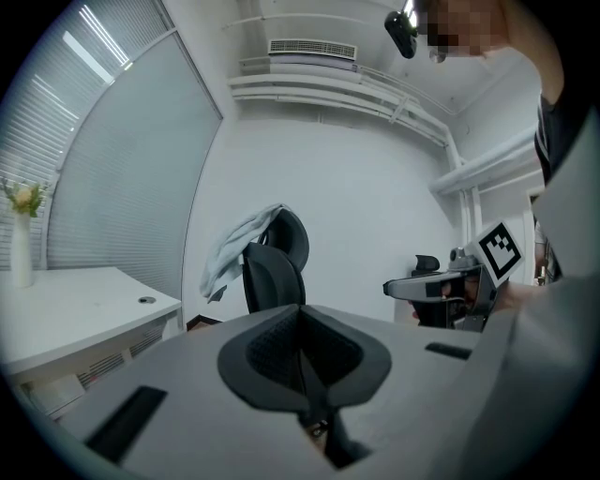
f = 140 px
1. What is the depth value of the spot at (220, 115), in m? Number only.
1.22
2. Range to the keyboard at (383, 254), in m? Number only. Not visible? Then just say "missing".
missing
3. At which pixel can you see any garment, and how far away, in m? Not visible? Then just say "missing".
(230, 247), 0.32 m
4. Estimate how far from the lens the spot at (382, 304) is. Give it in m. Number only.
1.36
